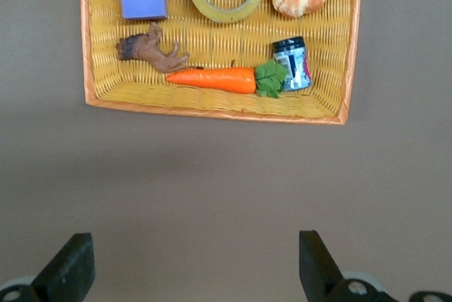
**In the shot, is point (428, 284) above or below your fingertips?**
In the shot, point (428, 284) is below the fingertips.

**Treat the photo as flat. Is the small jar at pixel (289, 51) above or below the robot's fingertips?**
The small jar at pixel (289, 51) appears above the robot's fingertips in the photo.

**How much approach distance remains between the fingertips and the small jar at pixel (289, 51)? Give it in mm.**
Around 374mm to go.

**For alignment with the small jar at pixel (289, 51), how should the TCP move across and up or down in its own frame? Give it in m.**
To line the gripper up with the small jar at pixel (289, 51) in its own frame, it should move 0.117m to the right and 0.104m up.

